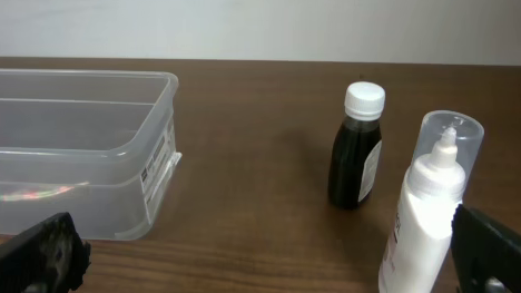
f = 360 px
the container located at (16, 177) horizontal offset from tool tip = Left by 0.178 metres.
axial distance tip to the container located at (16, 177) = 0.150 metres.
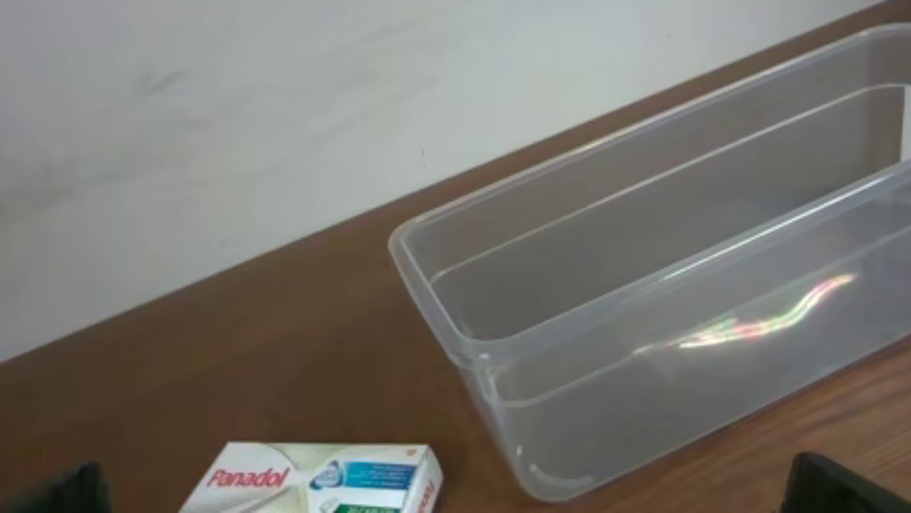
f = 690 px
the container located at (721, 251) horizontal offset from tool tip = Right by 0.100 metres.
axial distance tip to the container located at (721, 251) = 0.161 metres.
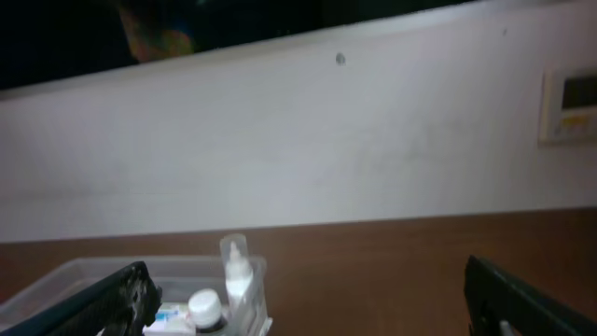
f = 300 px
the container located at (185, 274) horizontal offset from tool tip = Left by 0.157 metres.
axial distance tip to the container located at (185, 274) = 0.249 metres.
